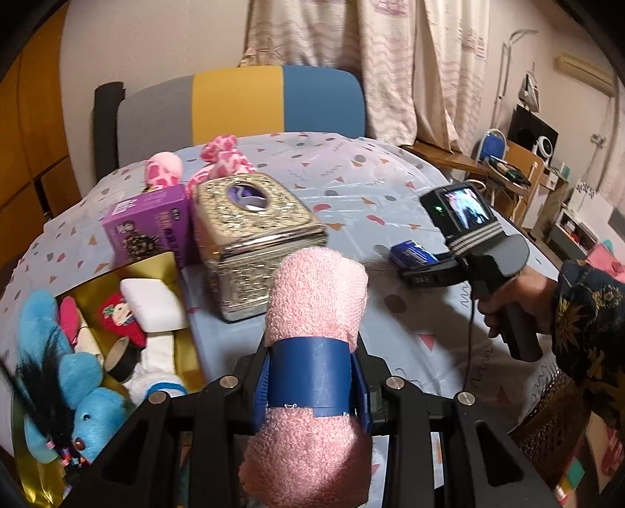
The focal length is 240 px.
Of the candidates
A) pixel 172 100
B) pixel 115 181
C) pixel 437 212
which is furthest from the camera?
pixel 172 100

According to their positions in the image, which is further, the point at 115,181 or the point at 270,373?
the point at 115,181

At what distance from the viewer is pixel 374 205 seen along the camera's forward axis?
1.593 feet

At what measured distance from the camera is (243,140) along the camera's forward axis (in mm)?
758

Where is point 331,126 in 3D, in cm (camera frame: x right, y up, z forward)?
(8.1, 54.7, 93.0)

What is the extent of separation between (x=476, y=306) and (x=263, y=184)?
0.332 meters

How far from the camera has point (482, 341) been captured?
0.776 ft

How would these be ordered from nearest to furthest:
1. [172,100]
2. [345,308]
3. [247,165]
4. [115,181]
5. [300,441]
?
[300,441] → [345,308] → [247,165] → [115,181] → [172,100]

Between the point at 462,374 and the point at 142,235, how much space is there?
40.9cm

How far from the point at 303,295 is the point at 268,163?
0.613 m

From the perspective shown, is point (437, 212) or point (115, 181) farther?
point (115, 181)

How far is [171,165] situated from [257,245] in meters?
0.263

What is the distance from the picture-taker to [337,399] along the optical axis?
77mm

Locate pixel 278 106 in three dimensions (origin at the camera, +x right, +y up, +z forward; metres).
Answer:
(-0.136, 0.599, 0.838)

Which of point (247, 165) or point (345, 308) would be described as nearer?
point (345, 308)

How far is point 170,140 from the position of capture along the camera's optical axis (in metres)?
0.776

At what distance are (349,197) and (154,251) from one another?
38.1 cm

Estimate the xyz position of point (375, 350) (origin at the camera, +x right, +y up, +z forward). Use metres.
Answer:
(0.066, -0.099, 0.229)

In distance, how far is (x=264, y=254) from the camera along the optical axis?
0.207m

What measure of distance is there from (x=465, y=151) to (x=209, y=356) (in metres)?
1.698

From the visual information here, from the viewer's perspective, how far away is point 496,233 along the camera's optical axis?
19.9 cm

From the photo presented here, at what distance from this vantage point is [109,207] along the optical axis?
0.431 m

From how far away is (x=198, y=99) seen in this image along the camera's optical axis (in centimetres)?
74.4
